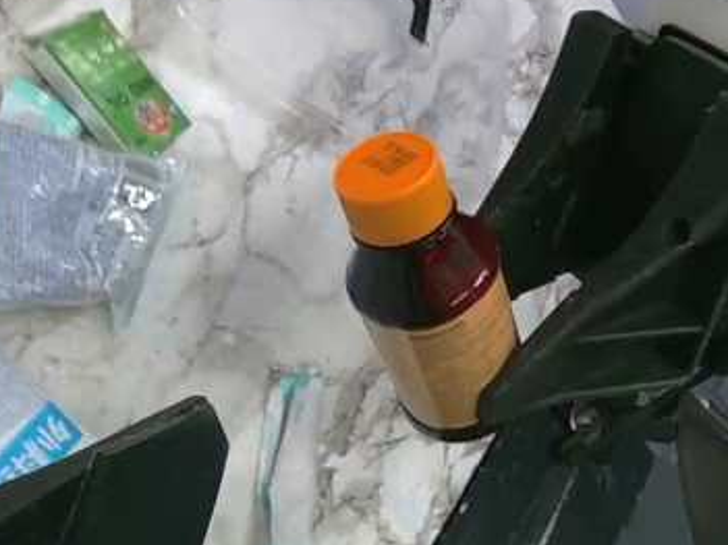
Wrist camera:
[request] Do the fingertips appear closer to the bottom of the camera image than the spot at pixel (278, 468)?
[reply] no
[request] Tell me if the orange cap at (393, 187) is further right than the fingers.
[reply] no
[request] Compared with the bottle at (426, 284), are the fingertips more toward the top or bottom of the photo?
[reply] bottom
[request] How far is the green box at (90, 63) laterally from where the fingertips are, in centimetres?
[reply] 14.7 centimetres to the left
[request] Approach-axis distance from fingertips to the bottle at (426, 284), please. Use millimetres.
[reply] ~64 millimetres
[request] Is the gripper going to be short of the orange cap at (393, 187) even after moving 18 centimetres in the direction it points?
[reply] no
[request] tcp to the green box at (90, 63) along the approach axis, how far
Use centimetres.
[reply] ~19.9 centimetres
